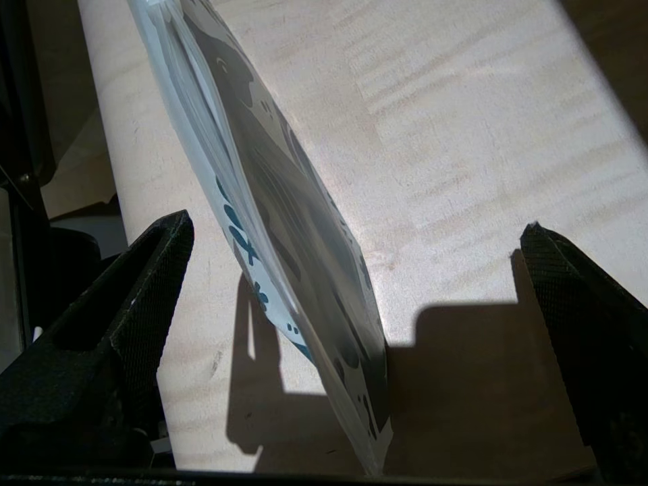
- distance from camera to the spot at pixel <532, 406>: 14.1 centimetres
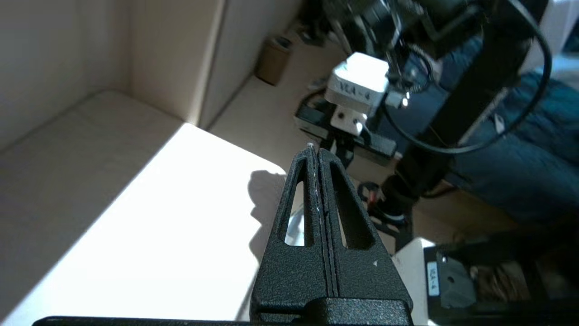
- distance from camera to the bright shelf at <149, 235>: 37.1 centimetres
